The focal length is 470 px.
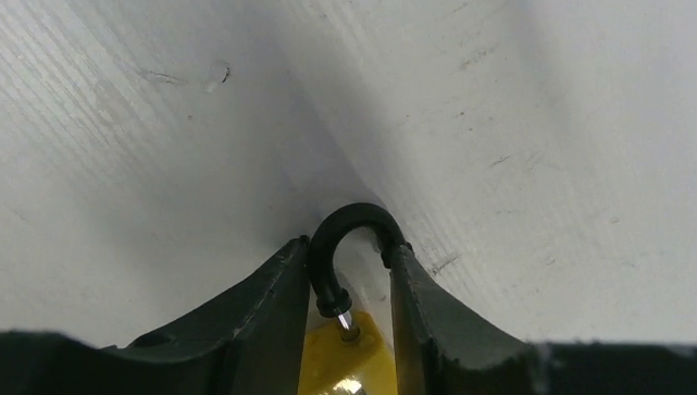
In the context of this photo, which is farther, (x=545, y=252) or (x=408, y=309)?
(x=545, y=252)

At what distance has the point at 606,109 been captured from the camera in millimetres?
156

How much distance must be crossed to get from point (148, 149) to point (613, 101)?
0.15 m

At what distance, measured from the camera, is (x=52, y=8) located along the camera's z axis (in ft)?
0.37

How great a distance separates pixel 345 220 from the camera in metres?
0.15

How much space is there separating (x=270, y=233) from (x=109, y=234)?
46mm

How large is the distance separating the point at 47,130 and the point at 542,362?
133 mm

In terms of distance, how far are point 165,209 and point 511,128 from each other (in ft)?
0.36

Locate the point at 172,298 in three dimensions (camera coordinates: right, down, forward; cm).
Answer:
(-5.6, 3.2, 15.2)

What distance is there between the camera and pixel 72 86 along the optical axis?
0.398 feet

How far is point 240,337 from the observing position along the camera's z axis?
0.245 ft

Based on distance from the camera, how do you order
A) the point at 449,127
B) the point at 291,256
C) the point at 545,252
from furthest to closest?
the point at 545,252 → the point at 449,127 → the point at 291,256

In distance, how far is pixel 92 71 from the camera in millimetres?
121

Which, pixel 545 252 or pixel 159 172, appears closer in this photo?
pixel 159 172

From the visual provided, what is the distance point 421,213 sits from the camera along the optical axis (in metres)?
0.16

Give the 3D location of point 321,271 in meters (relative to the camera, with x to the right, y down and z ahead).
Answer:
(-0.008, 0.023, 0.145)

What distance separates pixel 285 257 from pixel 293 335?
0.074 ft

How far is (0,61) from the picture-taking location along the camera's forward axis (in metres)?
0.12

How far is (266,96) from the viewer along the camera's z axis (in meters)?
0.13

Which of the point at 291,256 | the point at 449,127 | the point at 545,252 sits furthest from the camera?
the point at 545,252

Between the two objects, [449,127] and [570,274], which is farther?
[570,274]

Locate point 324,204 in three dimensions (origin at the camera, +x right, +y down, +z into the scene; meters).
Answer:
(-0.007, 0.002, 0.149)

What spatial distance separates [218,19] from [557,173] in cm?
12.1
